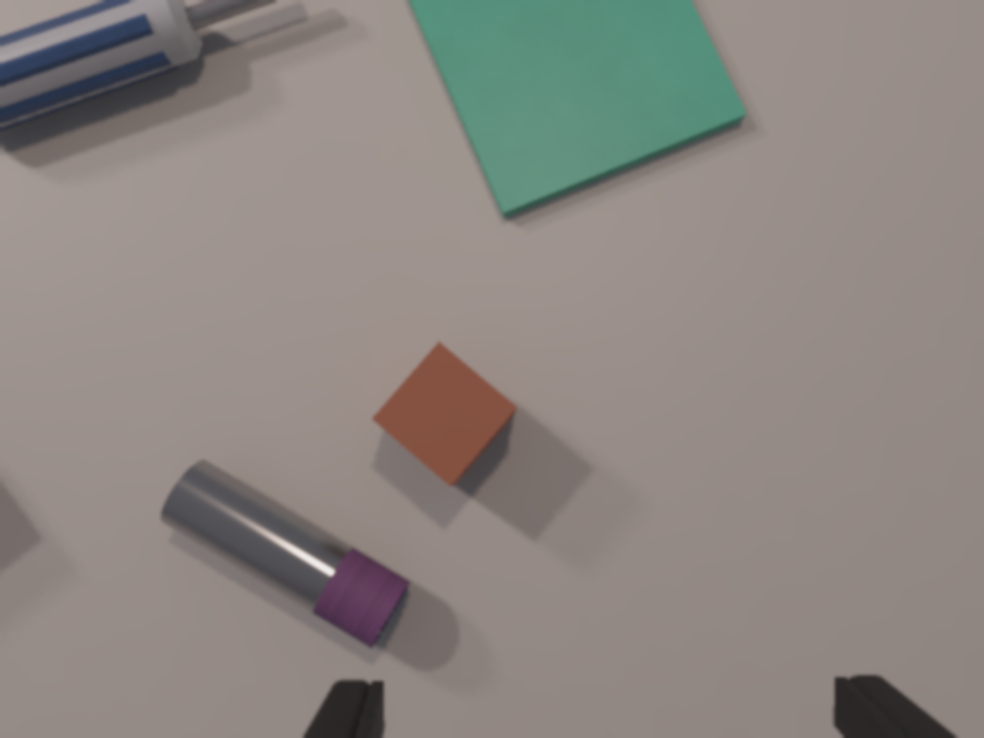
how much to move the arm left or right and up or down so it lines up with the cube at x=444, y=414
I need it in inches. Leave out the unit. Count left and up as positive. (+1.3, +1.7)
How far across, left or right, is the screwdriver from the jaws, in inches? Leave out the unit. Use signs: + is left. +5.4
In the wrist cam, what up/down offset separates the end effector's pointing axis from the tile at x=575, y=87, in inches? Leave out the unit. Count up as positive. +5.6
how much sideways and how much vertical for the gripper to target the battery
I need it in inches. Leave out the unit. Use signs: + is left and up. (+3.0, +0.2)
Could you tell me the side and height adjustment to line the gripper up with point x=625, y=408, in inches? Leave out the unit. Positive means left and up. (-0.8, +1.6)
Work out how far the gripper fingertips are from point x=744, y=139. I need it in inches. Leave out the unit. 7.3
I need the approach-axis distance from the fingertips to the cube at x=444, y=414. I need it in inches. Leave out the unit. 3.0
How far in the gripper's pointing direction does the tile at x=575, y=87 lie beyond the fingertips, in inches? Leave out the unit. 4.7
